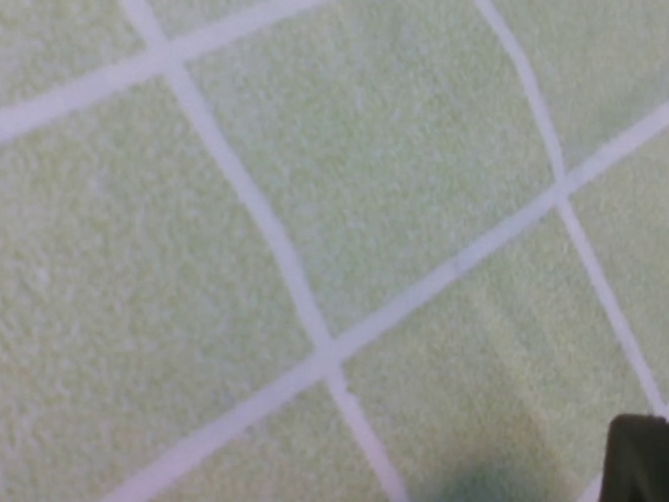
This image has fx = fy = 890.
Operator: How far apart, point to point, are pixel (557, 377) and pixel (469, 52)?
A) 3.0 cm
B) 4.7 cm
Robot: B
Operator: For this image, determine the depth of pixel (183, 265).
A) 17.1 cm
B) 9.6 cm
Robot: B
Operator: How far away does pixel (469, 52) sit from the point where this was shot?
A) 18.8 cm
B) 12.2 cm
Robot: B
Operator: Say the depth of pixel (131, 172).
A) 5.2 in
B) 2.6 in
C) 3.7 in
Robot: C
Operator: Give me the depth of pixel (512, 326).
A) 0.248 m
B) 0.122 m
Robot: B
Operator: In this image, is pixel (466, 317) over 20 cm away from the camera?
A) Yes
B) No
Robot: B
